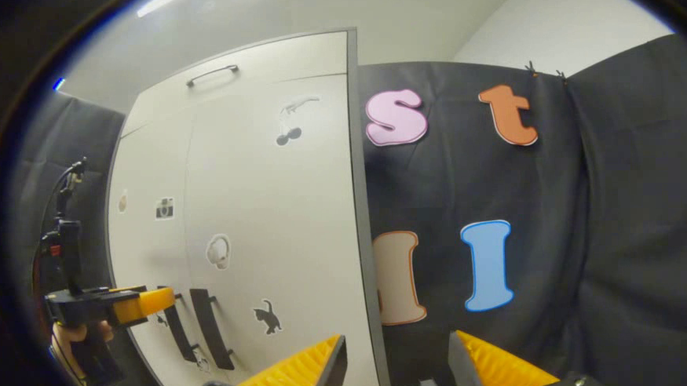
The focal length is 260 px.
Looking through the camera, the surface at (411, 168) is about 68.1 cm away.
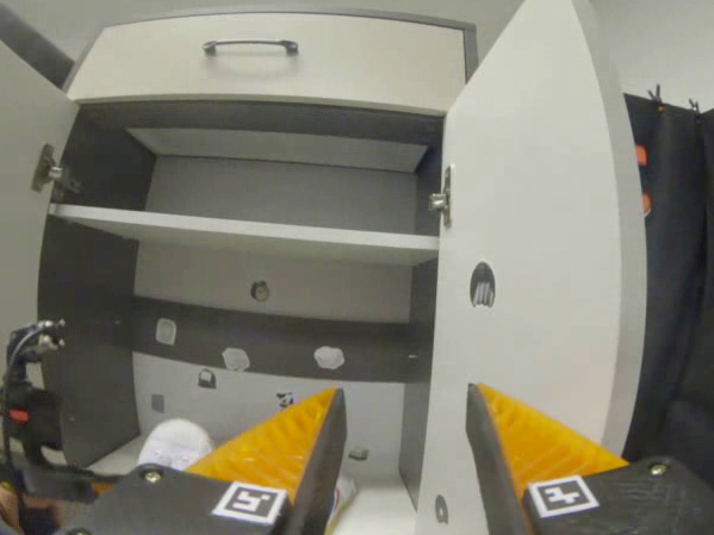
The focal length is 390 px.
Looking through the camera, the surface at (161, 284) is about 63.6 cm away.
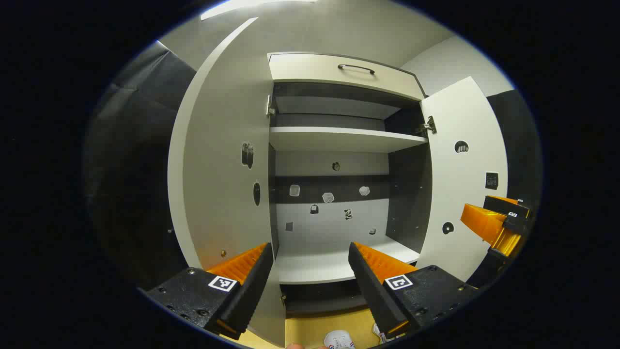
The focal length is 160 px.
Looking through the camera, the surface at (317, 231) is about 60.3 cm away.
